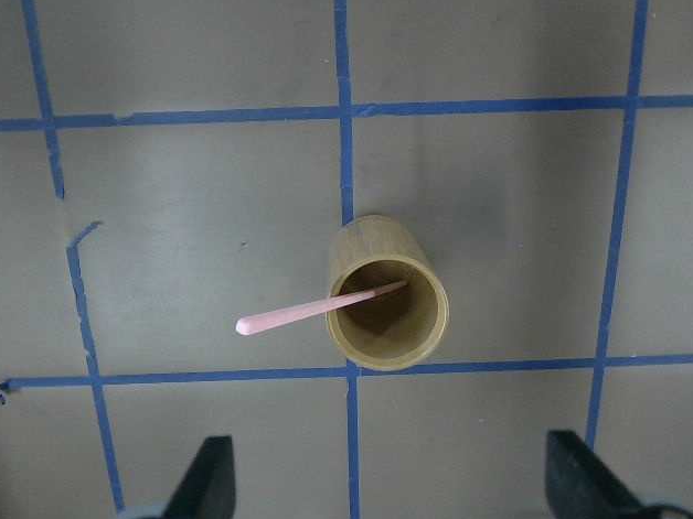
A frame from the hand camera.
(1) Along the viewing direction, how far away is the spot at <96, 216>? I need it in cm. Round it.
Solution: 44 centimetres
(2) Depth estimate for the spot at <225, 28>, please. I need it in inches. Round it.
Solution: 16 inches
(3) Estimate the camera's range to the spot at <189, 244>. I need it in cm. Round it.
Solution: 45 centimetres
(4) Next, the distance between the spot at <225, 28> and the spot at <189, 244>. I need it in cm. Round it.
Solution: 18 centimetres
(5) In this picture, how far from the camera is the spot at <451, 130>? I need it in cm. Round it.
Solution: 42 centimetres
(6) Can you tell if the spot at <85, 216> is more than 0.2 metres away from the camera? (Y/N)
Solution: Y
